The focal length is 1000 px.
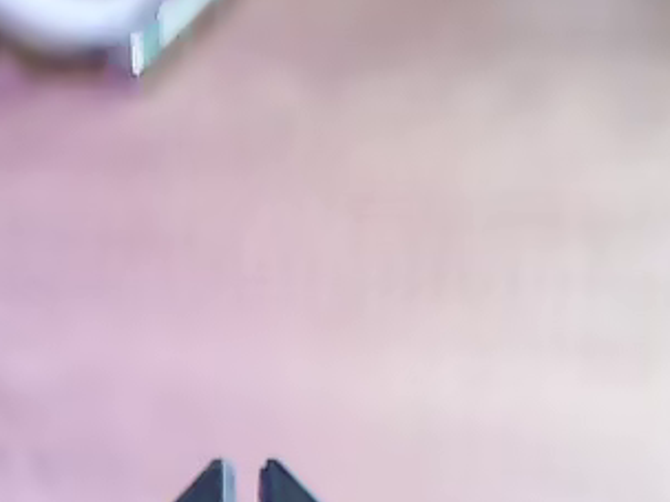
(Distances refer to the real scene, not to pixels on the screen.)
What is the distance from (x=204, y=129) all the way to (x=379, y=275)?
3.89 inches

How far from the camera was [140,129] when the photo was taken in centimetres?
35.7

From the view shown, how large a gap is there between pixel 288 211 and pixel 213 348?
0.064 metres

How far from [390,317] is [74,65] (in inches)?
7.18

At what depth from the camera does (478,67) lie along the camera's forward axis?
387 millimetres

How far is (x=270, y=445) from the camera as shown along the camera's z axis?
0.247m

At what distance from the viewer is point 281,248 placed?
1.002ft

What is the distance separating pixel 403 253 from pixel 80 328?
9.8 centimetres

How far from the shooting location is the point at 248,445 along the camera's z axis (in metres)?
0.247

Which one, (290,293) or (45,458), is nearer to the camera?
(45,458)

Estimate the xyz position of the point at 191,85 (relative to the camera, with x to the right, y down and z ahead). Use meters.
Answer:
(-0.054, -0.063, 0.379)

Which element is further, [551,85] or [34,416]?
[551,85]

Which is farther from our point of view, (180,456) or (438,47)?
(438,47)

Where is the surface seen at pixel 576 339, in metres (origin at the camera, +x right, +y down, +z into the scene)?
(0.064, 0.024, 0.276)

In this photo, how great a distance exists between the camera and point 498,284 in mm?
293

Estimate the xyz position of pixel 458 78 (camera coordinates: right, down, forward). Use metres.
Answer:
(0.045, -0.064, 0.381)

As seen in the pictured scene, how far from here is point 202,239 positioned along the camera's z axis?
1.015 feet

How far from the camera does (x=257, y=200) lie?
32.4cm

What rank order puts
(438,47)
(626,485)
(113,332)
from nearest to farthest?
1. (626,485)
2. (113,332)
3. (438,47)

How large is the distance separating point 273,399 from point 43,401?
6.1 centimetres

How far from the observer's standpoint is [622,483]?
9.46 inches

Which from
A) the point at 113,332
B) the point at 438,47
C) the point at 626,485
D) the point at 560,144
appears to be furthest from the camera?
the point at 438,47

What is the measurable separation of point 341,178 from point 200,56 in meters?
0.098
